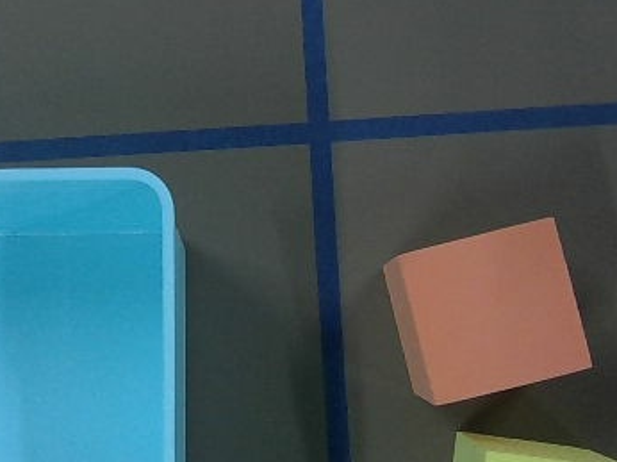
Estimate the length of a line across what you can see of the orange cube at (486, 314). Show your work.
Real size ≈ 6.1 cm
Edges: (467, 237), (505, 388)
Apparent size = √((505 − 467)² + (388 − 237)²) = 156 px
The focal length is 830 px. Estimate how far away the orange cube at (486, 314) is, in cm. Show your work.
Distance = focal length × real size ÷ apparent size = 830 × 6.1 ÷ 156 = 32.5 cm
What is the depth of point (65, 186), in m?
0.293
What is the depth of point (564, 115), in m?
0.384
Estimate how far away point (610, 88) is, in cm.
38.4
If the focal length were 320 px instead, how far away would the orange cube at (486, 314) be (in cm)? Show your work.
Distance = focal length × real size ÷ apparent size = 320 × 6.1 ÷ 156 = 12.5 cm
